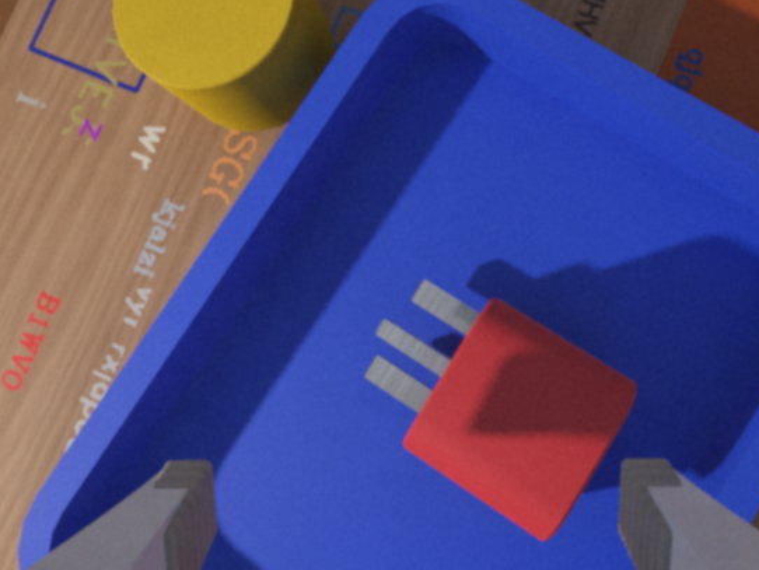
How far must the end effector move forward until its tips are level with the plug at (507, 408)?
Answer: 2.7 centimetres
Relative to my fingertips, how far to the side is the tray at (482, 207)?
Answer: Right by 1.8 centimetres
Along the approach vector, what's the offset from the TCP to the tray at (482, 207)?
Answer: 8.4 centimetres
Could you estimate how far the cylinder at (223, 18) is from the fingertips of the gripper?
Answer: 11.9 centimetres
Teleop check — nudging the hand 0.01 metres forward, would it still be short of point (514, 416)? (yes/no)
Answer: Yes
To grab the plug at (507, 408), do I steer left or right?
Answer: Right
